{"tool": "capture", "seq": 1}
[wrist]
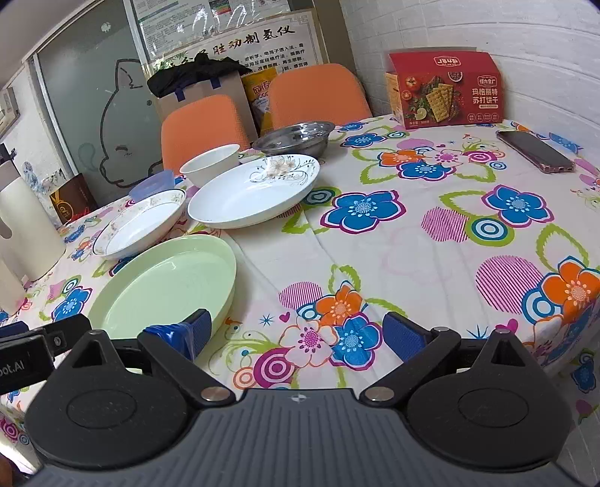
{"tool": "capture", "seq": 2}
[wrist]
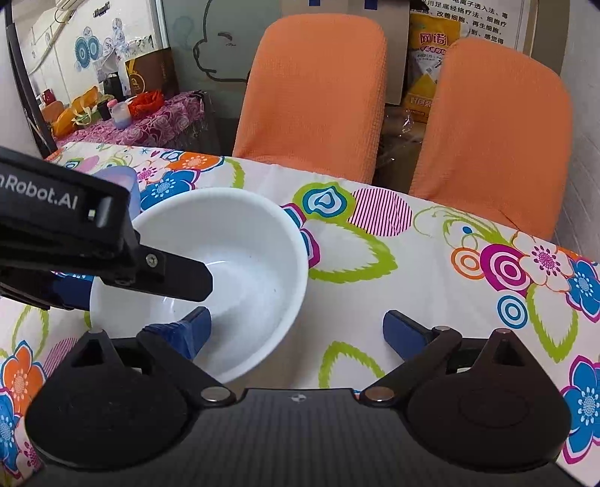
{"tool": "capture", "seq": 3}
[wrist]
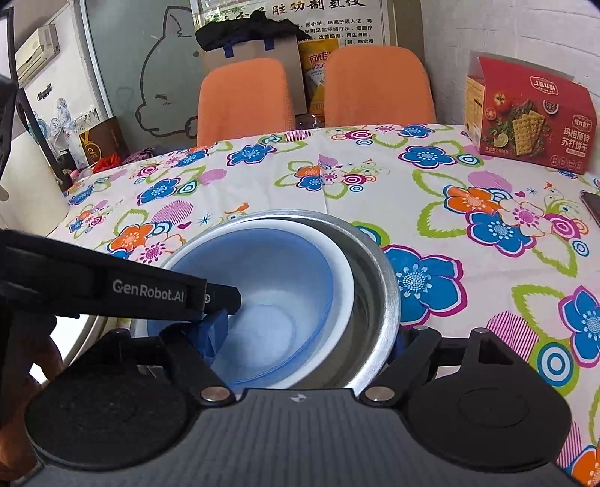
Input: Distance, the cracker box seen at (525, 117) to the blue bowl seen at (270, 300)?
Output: I'd say 428 mm.
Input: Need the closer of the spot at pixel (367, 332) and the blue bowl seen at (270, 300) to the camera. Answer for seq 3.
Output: The spot at pixel (367, 332) is nearer the lens.
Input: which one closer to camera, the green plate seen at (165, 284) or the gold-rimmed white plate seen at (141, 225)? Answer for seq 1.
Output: Pretty sure it's the green plate.
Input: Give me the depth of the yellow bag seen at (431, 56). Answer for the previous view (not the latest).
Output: Estimated at 677 mm.
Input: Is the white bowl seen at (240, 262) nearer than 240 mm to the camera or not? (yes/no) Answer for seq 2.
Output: yes
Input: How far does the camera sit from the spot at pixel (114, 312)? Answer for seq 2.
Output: It's roughly 115 mm from the lens.
